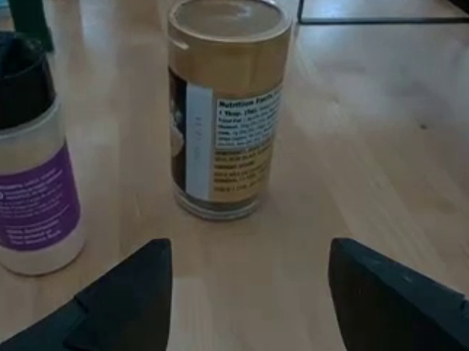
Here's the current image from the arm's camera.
Prompt: To widen the gap between the tan-lidded jar seen at (229,105) and the garlic powder jar seen at (9,150) by moving only the garlic powder jar seen at (9,150), should it be shoved right or left in the image?
Response: Left.

Prompt: If a hand at the photo's centre reaches for the garlic powder jar seen at (9,150), does it go right or left?
Response: Left.

